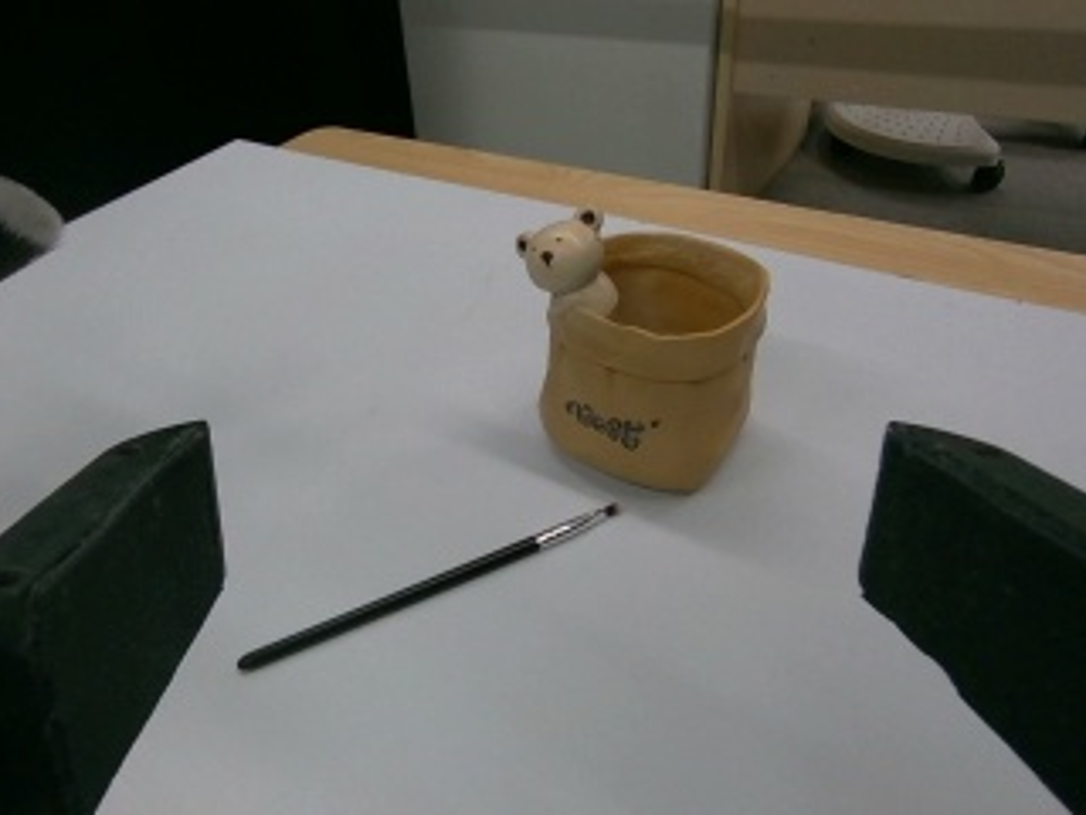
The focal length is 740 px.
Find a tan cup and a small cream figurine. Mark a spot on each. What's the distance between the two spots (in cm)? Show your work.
Tan cup: pixel (653, 365), depth ≈ 24.9 cm
Small cream figurine: pixel (561, 249), depth ≈ 24.8 cm
Difference across the image ≈ 5.0 cm
Depth difference = 24.9 − 24.8 = 0.1 cm
Distance = √(difference across the image² + depth difference²) = √(5.0² + 0.1²) = 5.0 cm
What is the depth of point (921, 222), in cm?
158.1
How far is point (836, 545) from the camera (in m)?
0.262
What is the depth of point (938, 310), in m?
0.357
